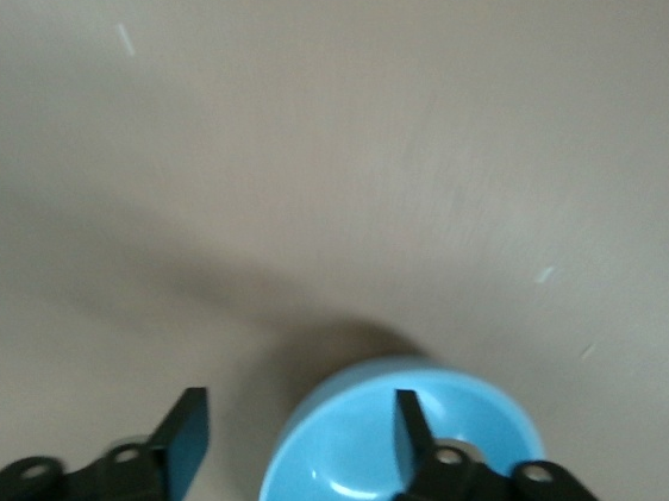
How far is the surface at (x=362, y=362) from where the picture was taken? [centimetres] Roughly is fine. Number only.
24

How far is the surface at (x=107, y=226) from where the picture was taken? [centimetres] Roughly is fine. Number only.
21

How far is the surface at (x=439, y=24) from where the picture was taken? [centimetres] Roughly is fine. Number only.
21

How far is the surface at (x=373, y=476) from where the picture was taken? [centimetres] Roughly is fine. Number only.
25

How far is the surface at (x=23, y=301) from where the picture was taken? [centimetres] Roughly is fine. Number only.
21

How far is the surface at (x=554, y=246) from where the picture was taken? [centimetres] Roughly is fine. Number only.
24

